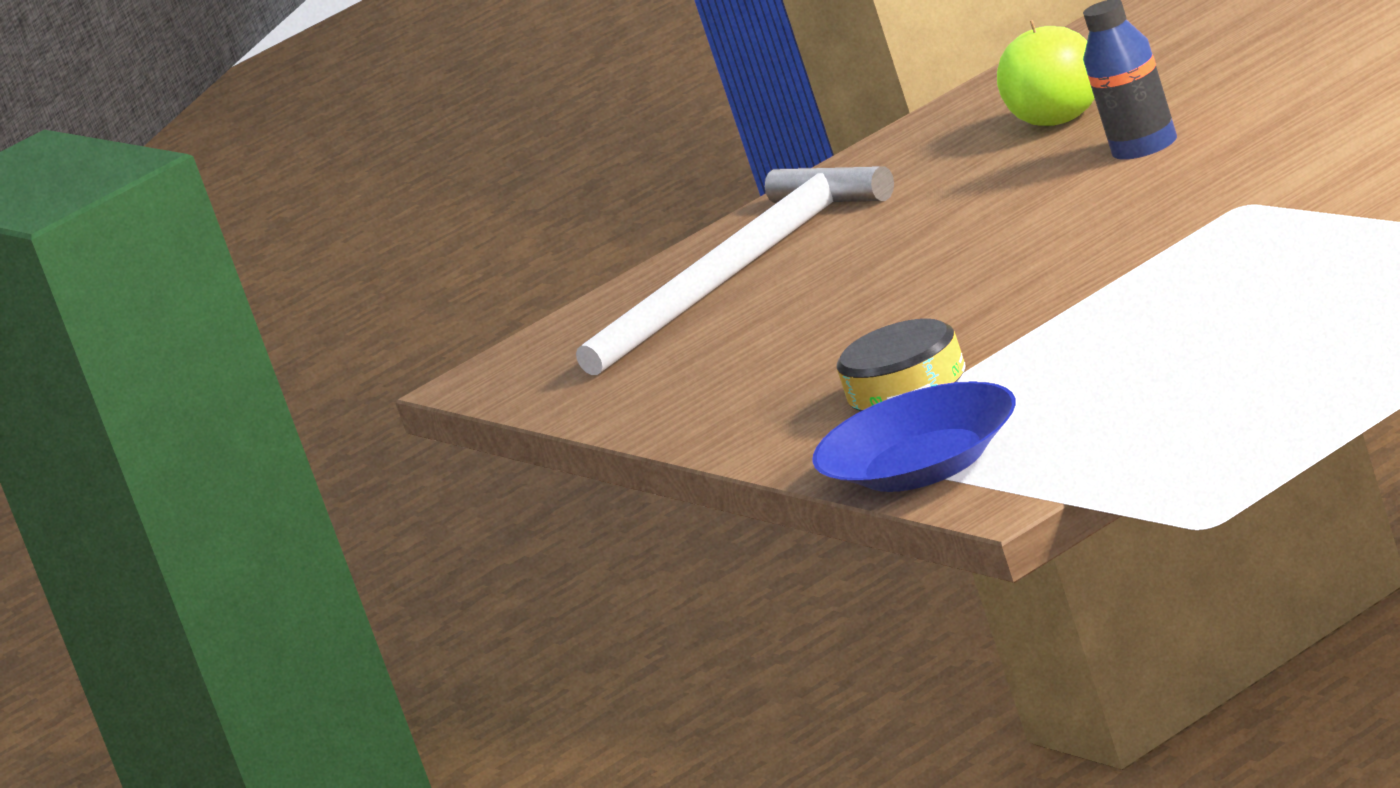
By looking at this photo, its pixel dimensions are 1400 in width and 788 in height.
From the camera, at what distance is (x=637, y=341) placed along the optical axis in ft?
12.385

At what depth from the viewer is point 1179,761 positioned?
4849 millimetres

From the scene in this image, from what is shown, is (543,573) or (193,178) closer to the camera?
(193,178)

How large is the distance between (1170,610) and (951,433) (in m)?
1.489

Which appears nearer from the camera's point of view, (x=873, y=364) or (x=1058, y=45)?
(x=873, y=364)

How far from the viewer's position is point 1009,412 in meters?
3.369

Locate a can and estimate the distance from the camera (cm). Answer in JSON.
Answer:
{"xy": [899, 361], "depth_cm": 348.7}

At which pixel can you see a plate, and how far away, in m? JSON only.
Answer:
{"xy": [916, 436], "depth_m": 3.437}

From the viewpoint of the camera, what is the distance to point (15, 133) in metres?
7.633

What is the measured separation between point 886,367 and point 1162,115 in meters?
0.437

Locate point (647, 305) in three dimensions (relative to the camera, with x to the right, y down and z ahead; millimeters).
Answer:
(-39, -66, 3790)

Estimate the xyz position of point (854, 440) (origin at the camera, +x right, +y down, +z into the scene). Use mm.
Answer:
(104, 31, 3436)

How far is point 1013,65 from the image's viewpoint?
3.916 metres

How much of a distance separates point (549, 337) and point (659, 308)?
0.379 ft

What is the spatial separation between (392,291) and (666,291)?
10.223ft

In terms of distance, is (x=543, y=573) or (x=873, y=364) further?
(x=543, y=573)

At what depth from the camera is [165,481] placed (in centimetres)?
504.6

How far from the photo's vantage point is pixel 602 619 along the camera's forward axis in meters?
5.616

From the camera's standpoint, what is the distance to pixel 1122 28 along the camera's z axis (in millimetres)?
3796
